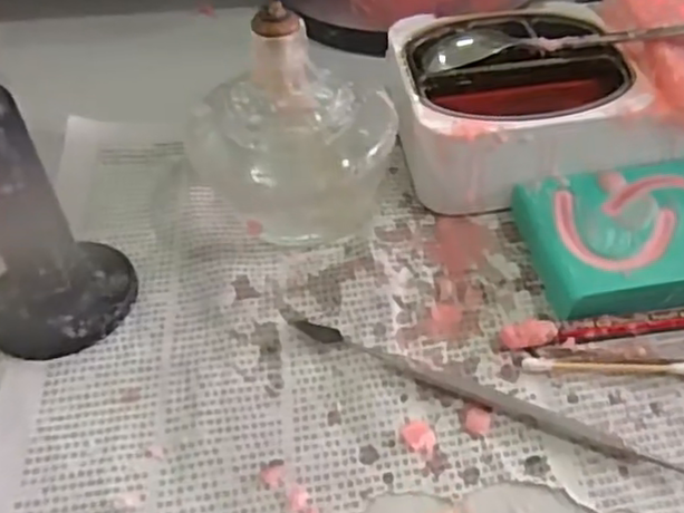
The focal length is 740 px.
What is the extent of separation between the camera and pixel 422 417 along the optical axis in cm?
29.2

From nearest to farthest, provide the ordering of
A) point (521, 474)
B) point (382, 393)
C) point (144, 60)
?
point (521, 474)
point (382, 393)
point (144, 60)

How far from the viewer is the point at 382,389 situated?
302 millimetres

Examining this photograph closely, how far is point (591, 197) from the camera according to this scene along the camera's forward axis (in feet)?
1.112

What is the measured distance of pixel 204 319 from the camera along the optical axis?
0.335 meters

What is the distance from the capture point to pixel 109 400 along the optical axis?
1.026ft

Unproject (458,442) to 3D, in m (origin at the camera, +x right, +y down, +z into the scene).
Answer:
(0.045, 0.070, 0.284)

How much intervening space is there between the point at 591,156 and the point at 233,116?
0.561 ft

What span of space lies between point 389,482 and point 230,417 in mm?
68

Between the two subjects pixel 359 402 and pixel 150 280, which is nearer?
pixel 359 402

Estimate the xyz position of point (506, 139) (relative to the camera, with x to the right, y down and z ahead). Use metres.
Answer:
(0.076, -0.054, 0.333)

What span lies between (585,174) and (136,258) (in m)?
0.218

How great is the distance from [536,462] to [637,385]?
0.056 meters

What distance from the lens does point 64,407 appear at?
12.31 inches

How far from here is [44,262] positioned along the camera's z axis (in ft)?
0.966

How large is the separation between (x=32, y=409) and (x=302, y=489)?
0.371 ft

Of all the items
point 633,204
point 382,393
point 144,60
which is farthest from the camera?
point 144,60

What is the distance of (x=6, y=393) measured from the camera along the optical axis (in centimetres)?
31.9

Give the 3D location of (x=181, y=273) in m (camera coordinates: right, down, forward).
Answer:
(-0.072, 0.007, 0.355)

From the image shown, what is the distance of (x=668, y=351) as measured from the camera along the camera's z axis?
0.291 m

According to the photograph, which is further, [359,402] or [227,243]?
[227,243]

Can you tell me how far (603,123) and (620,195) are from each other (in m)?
0.036

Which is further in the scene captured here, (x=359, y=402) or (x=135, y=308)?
(x=135, y=308)
